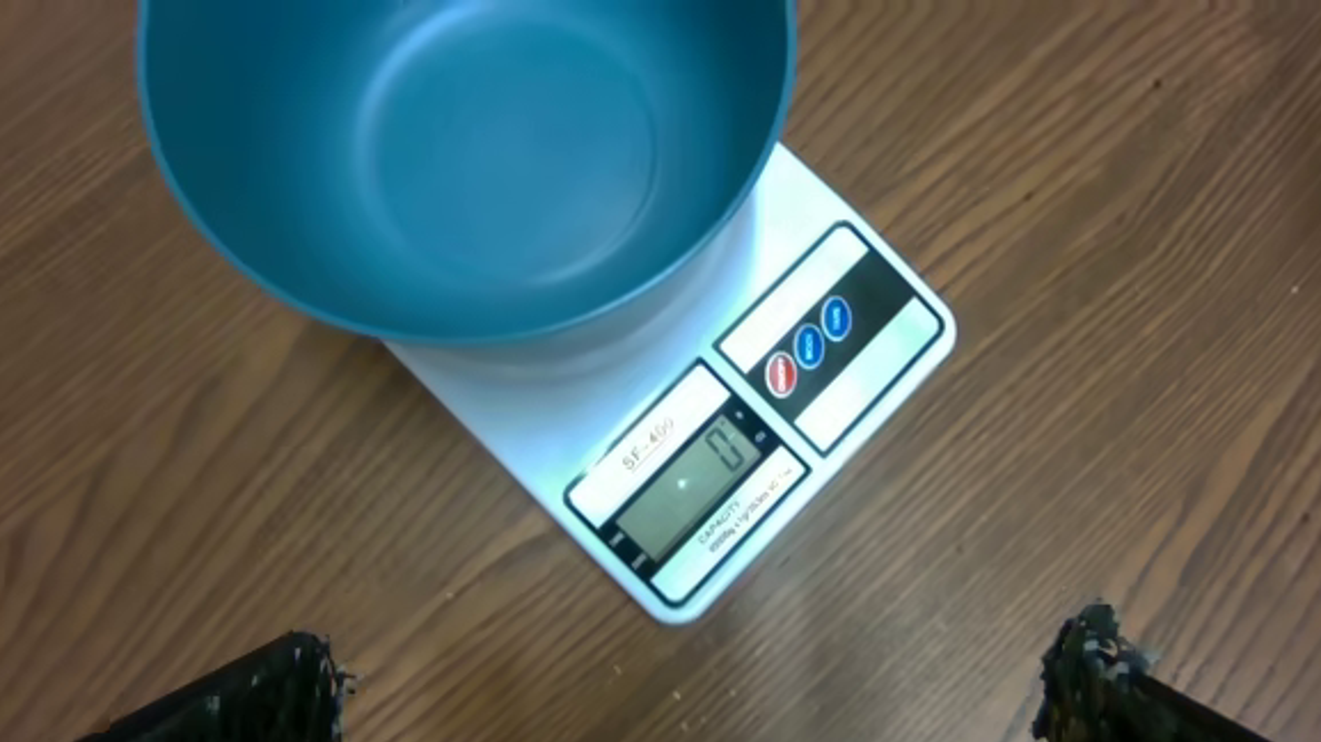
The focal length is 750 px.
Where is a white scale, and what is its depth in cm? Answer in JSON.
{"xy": [678, 415], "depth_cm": 25.5}
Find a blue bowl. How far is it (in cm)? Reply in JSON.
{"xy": [454, 163], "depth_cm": 25.0}
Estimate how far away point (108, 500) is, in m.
0.267
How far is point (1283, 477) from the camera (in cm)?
27.8
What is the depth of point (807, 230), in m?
0.266
